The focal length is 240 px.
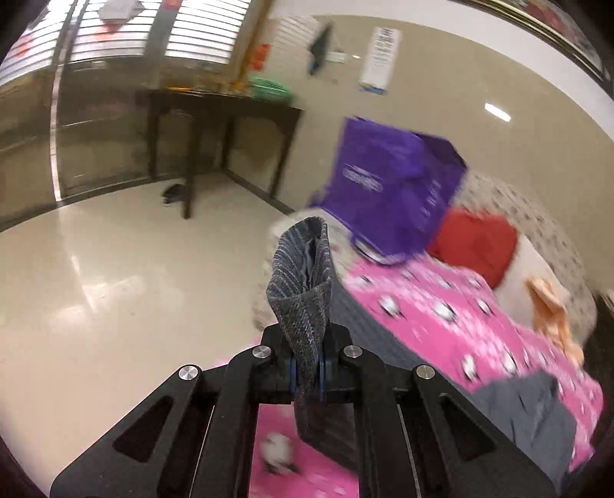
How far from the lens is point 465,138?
887 mm

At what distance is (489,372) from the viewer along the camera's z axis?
267mm

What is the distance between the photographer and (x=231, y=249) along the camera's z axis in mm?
1290

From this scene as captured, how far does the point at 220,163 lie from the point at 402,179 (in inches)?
84.29

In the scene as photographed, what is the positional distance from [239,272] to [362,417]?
1.17m

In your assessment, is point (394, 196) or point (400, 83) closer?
point (394, 196)

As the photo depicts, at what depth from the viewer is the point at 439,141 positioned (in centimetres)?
42.8

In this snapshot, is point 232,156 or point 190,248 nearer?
point 190,248

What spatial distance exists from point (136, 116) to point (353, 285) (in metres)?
2.03

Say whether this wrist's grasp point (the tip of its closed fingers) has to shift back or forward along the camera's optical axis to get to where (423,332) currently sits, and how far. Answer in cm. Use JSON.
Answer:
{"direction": "forward", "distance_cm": 18.9}

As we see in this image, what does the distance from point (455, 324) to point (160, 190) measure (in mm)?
1952

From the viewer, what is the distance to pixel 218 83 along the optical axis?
1.22m

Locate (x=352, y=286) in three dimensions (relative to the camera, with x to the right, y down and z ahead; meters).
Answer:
(0.082, 0.063, 0.399)

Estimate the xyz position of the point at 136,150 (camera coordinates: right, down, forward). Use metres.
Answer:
(-1.380, -0.821, 1.456)

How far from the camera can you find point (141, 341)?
0.69 m

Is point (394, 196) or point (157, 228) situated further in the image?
point (157, 228)

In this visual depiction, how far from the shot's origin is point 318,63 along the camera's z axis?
4.329 feet

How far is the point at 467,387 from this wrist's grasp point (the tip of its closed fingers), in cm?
33.2

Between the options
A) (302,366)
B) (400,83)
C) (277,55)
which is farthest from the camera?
(277,55)

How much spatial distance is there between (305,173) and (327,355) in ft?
5.51

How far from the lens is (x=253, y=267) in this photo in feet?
4.03

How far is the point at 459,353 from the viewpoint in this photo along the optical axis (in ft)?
0.96

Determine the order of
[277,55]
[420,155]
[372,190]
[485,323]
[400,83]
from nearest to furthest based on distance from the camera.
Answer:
[485,323] < [420,155] < [372,190] < [400,83] < [277,55]

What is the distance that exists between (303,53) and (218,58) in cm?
77.0

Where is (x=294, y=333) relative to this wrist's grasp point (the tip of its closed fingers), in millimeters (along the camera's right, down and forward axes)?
(-3, -5, -49)

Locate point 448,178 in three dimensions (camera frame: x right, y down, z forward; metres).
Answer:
(0.372, -0.184, 0.509)

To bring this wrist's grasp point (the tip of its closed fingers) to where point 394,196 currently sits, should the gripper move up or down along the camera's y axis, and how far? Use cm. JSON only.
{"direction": "up", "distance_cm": 15.6}
